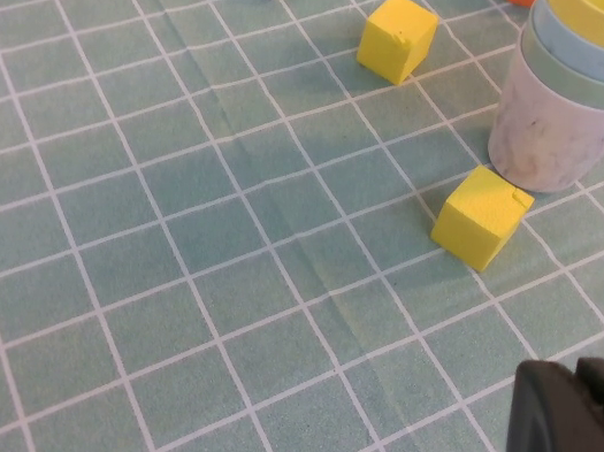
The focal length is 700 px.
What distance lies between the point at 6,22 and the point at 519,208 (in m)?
0.347

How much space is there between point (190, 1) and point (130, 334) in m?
0.255

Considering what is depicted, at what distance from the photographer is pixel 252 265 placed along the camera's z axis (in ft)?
1.243

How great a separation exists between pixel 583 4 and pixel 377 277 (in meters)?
0.166

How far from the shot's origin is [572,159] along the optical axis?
38.8cm

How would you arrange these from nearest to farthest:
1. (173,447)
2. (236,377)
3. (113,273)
(173,447), (236,377), (113,273)

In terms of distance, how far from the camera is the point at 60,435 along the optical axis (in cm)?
32.1

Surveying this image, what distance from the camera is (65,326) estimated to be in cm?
35.0

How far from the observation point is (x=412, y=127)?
1.461 ft

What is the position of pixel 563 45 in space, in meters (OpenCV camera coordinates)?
(0.124, -0.086, 0.335)

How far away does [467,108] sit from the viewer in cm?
45.9

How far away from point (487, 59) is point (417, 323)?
8.49 inches

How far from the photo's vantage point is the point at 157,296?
36.4cm

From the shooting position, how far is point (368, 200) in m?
0.410

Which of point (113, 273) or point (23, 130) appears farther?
point (23, 130)

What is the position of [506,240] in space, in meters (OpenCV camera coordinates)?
(0.117, 0.009, 0.401)

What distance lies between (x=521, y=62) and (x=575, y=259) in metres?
0.117

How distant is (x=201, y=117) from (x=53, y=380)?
18.1 centimetres

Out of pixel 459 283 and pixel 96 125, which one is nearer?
pixel 459 283

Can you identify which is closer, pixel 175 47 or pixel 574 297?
pixel 574 297

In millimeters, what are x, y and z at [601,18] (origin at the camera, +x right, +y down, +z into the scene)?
(132, -92, 313)

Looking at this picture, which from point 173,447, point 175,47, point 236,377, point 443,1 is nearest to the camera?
point 173,447

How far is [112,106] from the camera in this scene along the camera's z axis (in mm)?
434
